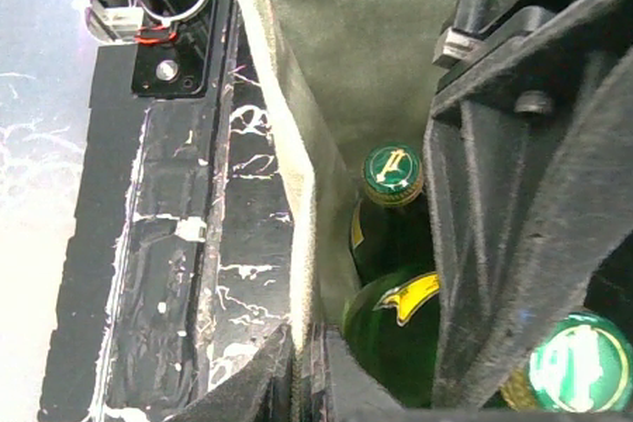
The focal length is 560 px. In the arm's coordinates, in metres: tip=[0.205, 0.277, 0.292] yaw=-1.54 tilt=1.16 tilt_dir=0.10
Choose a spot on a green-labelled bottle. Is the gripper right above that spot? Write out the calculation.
Green-labelled bottle: at (398, 196)
Going straight down, the gripper lands at: (302, 333)
Error right in the picture ≈ 0.026 m
Error up in the picture ≈ 0.075 m
Picture right, in the arm's axes = (cos(yaw), sin(yaw)) = (cos(-1.54), sin(-1.54)) = (0.031, -1.000)
Picture up, in the arm's axes = (-sin(yaw), cos(yaw)) = (1.000, 0.031)
Move = error right × picture right + error up × picture up = 0.026 × (0.031, -1.000) + 0.075 × (1.000, 0.031) = (0.076, -0.024) m
Target = tip + move = (0.205, 0.277) + (0.076, -0.024) = (0.281, 0.253) m
Length of the move = √(0.076² + (-0.024)²) = 0.080 m
Lined up (within 0.02 m)? 0.080 ≥ 0.02, so no
